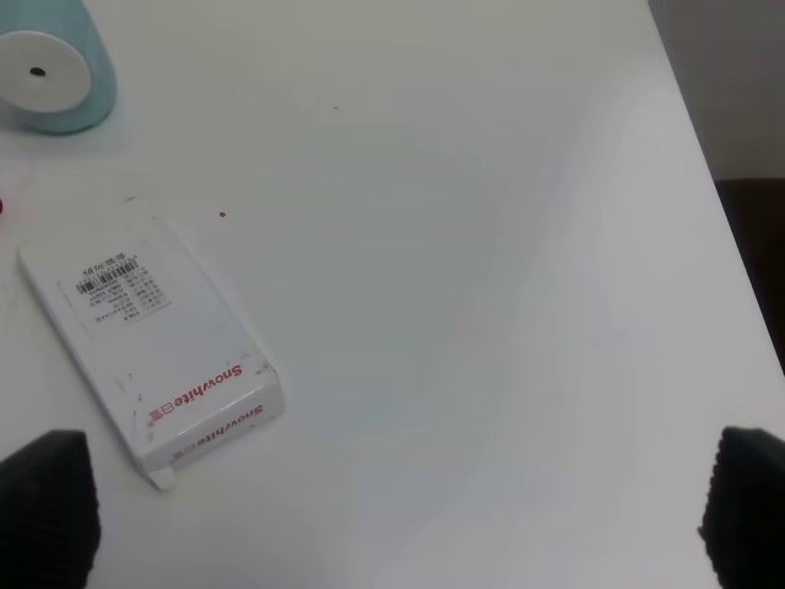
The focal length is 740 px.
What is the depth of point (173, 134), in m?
0.445
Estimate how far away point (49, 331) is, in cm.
37.0
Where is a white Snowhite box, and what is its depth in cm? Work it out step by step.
Location: (149, 338)
Edge pixels: (85, 373), (220, 293)
Apparent size = sqrt((220 - 85)^2 + (373 - 293)^2) = 157 px
Actual size ≈ 7.0 cm
Distance from the camera = focal length * actual size / apparent size = 740 * 7.0 / 157 = 33.0 cm
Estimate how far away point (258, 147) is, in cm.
44.2
